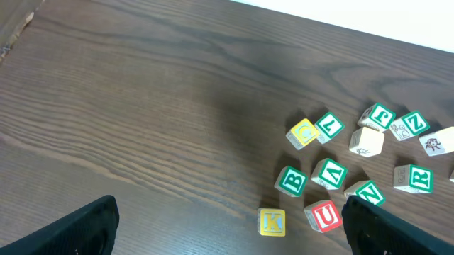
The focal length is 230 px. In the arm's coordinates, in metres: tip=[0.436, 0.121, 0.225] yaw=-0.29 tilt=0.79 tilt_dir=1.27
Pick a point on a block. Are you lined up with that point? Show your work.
Block: pixel (367, 138)
Where the gripper would land if lowered vertically: (225, 207)
Offset right in the picture ≈ 0.190 m
Offset up in the picture ≈ 0.090 m
Picture right, in the arm's axes = (cos(yaw), sin(yaw)) = (cos(-0.29), sin(-0.29)) = (0.958, -0.286)
Picture up, in the arm's axes = (-sin(yaw), cos(yaw)) = (0.286, 0.958)
Move = offset right · picture right + offset up · picture up = 0.190 · (0.958, -0.286) + 0.090 · (0.286, 0.958) = (0.208, 0.032) m
Goal = tip + move = (0.436, 0.121) + (0.208, 0.032) = (0.644, 0.153) m
Distance to move = √(0.208² + 0.032²) = 0.210 m
Lined up (within 0.02 m)? 0.210 ≥ 0.02, so no
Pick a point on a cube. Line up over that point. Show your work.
Cube: pixel (320, 212)
Where the gripper would land if lowered vertically: (225, 207)
Offset right in the picture ≈ 0.117 m
Offset up in the picture ≈ -0.005 m
Picture right, in the arm's axes = (cos(yaw), sin(yaw)) = (cos(-0.29), sin(-0.29)) = (0.958, -0.286)
Picture up, in the arm's axes = (-sin(yaw), cos(yaw)) = (0.286, 0.958)
Move = offset right · picture right + offset up · picture up = 0.117 · (0.958, -0.286) + (-0.005) · (0.286, 0.958) = (0.111, -0.038) m
Goal = tip + move = (0.436, 0.121) + (0.111, -0.038) = (0.547, 0.083) m
Distance to move = √(0.111² + (-0.038)²) = 0.117 m
Lined up to begin with (within 0.02 m)? 0.117 ≥ 0.02, so no
